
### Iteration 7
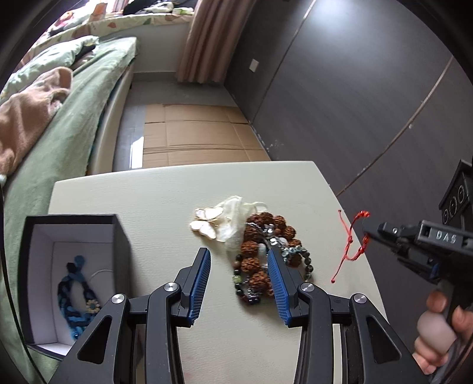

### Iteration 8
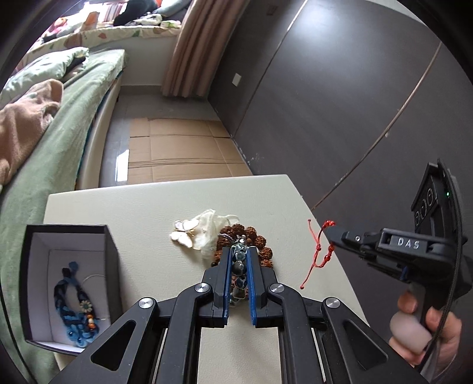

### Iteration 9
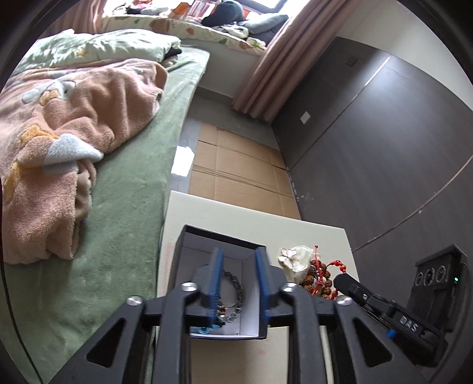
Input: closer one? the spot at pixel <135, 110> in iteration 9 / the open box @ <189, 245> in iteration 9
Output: The open box @ <189, 245> in iteration 9.
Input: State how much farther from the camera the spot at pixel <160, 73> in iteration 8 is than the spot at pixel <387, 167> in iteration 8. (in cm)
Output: Approx. 69.9cm.
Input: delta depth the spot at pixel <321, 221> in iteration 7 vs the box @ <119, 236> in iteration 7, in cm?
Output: Approx. 13.6cm.
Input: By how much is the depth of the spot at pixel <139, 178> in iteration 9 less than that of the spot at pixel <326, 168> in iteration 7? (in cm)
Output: 42.2cm.
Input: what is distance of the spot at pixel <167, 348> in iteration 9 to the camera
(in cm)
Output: Approx. 4.1cm.
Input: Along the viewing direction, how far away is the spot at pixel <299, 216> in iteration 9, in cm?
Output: Approx. 108.2cm.
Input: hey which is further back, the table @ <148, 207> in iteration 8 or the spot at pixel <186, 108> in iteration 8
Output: The spot at pixel <186, 108> in iteration 8.
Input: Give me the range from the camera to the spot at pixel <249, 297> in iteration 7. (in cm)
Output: Approx. 16.2cm.
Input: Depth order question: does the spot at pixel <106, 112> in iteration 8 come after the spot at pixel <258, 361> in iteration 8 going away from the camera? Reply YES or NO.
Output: YES.
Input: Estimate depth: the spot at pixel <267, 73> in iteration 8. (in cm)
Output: Approx. 81.2cm.
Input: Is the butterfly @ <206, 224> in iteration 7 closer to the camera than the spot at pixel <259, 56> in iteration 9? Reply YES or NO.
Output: YES.
